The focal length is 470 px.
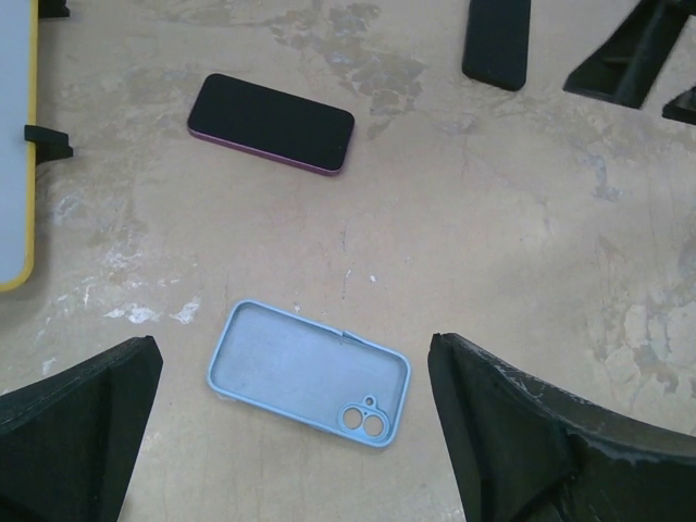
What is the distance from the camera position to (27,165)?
346 mm

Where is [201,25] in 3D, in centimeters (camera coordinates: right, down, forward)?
(-14.5, -23.3, 45.5)

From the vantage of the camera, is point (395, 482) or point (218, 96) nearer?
point (395, 482)

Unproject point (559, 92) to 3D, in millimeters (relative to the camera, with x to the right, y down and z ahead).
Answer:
(230, -183, 523)

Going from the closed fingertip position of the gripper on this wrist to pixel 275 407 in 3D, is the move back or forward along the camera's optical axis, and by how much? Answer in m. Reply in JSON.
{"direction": "forward", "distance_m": 0.205}

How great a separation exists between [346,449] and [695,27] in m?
0.665

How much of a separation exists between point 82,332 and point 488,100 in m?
0.442

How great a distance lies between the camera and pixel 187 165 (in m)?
0.403

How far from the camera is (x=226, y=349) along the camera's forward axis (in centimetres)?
35.9

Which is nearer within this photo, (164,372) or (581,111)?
(164,372)

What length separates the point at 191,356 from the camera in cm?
35.2

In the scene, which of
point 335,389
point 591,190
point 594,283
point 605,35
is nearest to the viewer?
point 335,389

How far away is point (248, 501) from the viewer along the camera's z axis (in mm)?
329

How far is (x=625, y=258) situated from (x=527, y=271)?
0.109m

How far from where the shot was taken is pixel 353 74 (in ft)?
1.552

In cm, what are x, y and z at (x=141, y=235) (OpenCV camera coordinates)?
(-17.0, -2.1, 37.4)

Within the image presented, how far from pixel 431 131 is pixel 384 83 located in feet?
0.227

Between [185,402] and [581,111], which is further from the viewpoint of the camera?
[581,111]

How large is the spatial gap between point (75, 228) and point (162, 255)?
0.239ft

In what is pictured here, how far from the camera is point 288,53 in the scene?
465mm

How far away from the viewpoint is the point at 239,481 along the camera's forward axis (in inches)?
13.05

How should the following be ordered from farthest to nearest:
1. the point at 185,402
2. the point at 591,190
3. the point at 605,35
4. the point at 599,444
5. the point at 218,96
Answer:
the point at 605,35
the point at 591,190
the point at 218,96
the point at 185,402
the point at 599,444

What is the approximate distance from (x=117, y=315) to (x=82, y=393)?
0.924 ft

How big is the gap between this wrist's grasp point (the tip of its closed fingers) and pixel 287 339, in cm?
23.0

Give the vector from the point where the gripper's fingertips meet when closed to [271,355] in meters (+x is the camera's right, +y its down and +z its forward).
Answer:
(-0.044, 0.048, 0.218)

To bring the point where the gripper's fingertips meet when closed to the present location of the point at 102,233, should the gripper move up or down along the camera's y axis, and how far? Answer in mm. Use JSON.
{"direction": "up", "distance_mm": 49}

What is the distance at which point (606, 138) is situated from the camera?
0.515 meters
